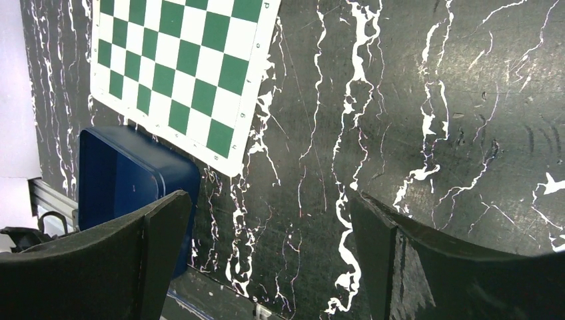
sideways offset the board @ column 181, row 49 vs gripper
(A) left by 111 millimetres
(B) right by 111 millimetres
A
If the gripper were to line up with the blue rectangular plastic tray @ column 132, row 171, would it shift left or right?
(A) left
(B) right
A
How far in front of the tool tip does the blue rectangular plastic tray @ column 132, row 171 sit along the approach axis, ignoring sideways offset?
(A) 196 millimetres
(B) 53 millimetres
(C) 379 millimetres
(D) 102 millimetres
A
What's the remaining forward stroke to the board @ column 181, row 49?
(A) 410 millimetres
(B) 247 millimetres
B
